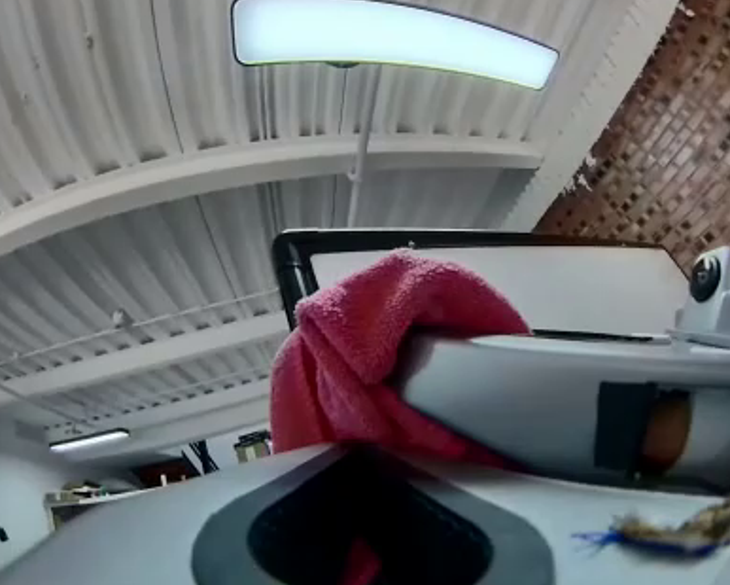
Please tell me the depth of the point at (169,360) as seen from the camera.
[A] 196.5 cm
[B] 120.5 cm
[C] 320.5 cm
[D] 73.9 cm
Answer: [A]
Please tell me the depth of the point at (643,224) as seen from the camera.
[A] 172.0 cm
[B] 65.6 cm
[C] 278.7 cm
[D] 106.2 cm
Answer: [D]
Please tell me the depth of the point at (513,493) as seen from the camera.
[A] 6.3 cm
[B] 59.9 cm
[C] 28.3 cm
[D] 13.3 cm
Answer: [A]
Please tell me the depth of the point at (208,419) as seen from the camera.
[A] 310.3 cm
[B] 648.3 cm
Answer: [A]
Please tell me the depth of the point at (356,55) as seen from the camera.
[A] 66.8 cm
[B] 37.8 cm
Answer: [A]
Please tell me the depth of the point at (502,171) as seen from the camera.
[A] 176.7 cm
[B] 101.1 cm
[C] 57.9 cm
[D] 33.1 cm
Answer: [A]
